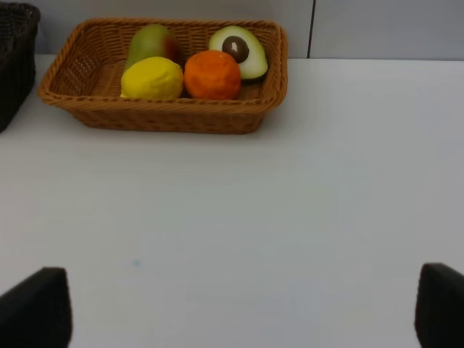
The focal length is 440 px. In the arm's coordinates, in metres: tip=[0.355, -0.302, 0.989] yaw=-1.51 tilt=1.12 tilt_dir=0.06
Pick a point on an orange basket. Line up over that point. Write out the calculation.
Orange basket: at (167, 112)
Spot straight below the gripper: below the picture
Error right in the picture: about -0.077 m
Error up in the picture: about 0.334 m
Picture right, in the arm's axes = (cos(yaw), sin(yaw)) = (cos(-1.51), sin(-1.51)) = (0.061, -0.998)
Picture up, in the arm's axes = (-sin(yaw), cos(yaw)) = (0.998, 0.061)
Move = error right * picture right + error up * picture up = -0.077 * (0.061, -0.998) + 0.334 * (0.998, 0.061) = (0.329, 0.097) m
New position = tip + move = (0.355, -0.302) + (0.329, 0.097) = (0.684, -0.205) m
Distance to move = sqrt(0.329^2 + 0.097^2) = 0.343 m
Lined up already (within 0.02 m)? 0.343 >= 0.02, so no
